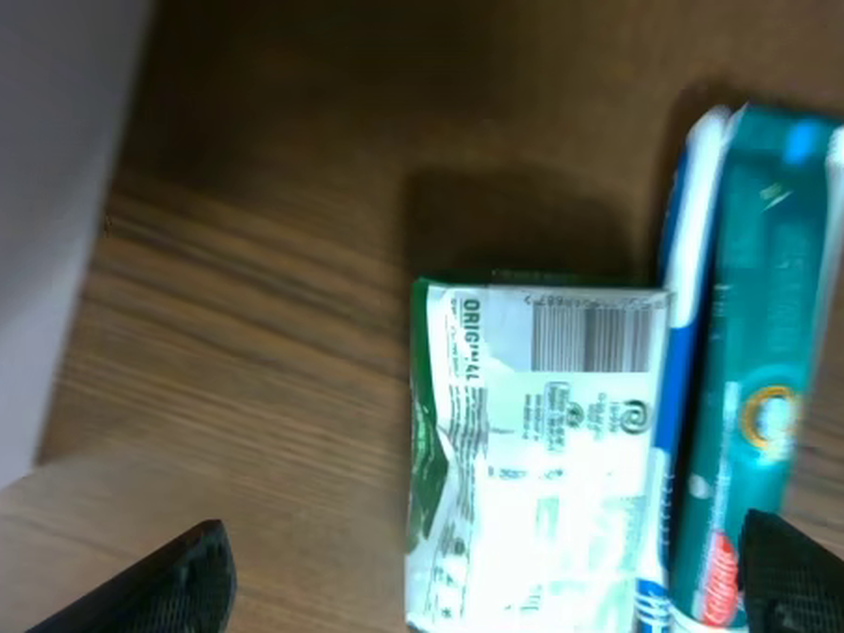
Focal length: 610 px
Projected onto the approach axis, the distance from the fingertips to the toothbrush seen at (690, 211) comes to seven centimetres.
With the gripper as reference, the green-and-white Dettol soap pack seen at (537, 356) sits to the right.
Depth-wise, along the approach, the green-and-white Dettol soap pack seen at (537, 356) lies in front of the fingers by four centimetres.
